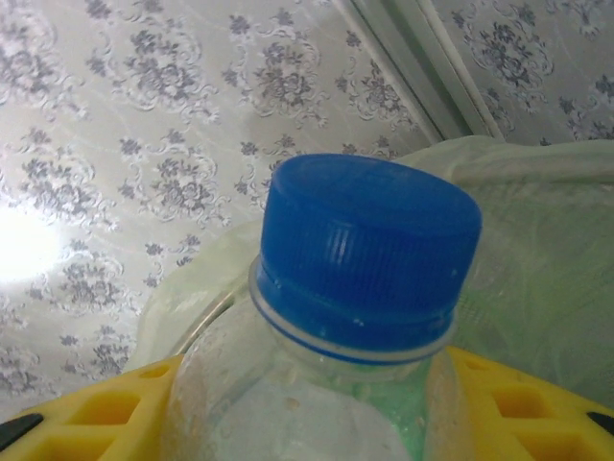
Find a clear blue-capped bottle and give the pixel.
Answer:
(369,250)

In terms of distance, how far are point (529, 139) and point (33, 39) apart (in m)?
0.347

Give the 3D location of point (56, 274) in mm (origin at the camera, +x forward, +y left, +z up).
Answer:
(296, 201, -35)

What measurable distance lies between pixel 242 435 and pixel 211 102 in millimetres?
254

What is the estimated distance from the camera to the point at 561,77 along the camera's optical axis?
21.0 cm

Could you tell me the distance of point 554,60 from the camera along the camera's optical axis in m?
0.203

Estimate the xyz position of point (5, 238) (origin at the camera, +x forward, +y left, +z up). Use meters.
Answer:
(0.273, 0.223, -0.006)

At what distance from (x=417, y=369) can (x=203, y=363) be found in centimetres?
4.2

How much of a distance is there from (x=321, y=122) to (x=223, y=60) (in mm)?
89

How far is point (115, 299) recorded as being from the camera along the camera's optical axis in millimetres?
322

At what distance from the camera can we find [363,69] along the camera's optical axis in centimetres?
29.6

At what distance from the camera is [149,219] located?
29.9 cm

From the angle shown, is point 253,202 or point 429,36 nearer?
point 429,36

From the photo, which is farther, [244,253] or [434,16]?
[434,16]

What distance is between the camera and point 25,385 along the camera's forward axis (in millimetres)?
333

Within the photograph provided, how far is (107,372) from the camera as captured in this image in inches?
13.93

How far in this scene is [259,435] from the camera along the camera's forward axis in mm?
62

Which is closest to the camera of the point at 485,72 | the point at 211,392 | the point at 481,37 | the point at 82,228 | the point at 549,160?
the point at 211,392
